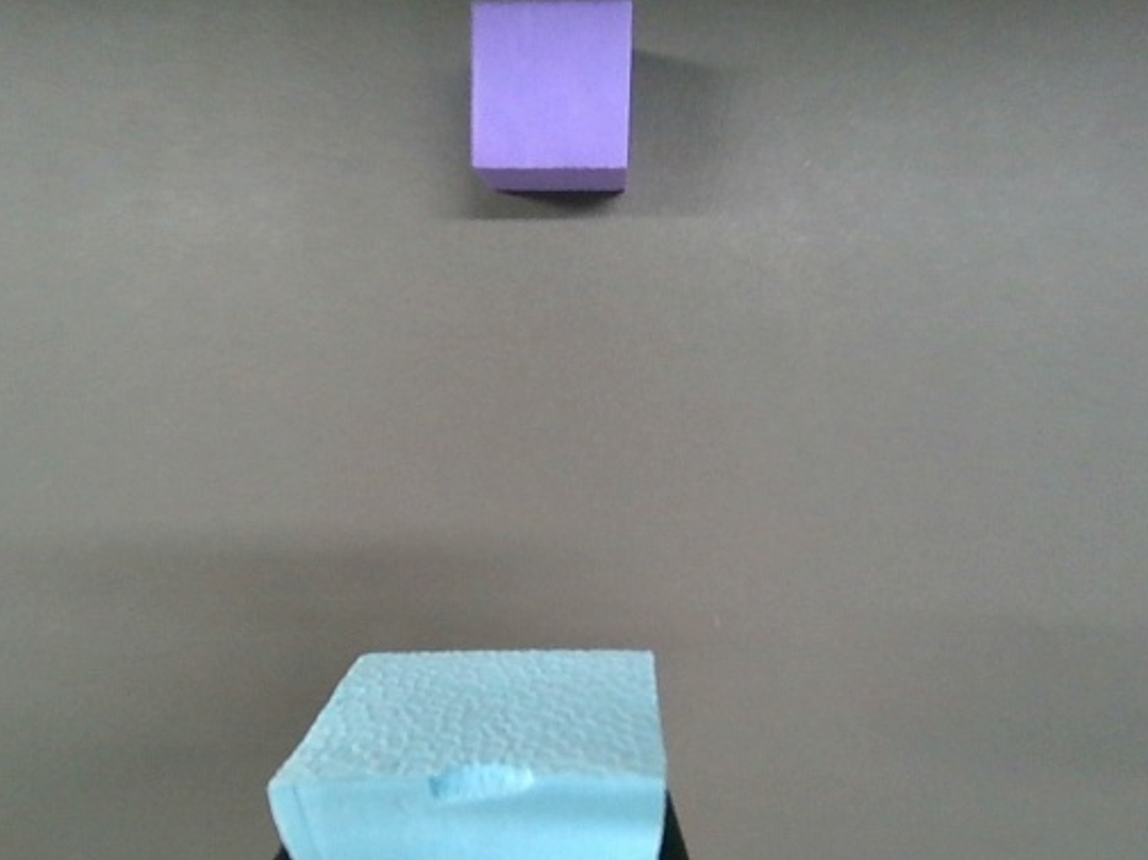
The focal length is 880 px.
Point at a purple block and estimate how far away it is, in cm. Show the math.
Location: (553, 60)
Endpoints: (473, 94), (628, 94)
Size in pixels = 628 - 473 = 155 px
Actual size ≈ 5.9 cm
Depth = focal length × actual size / size in pixels = 880 × 5.9 / 155 = 33.5 cm
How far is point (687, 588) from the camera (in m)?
0.434
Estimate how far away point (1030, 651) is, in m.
0.424
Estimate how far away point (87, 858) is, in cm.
50.5
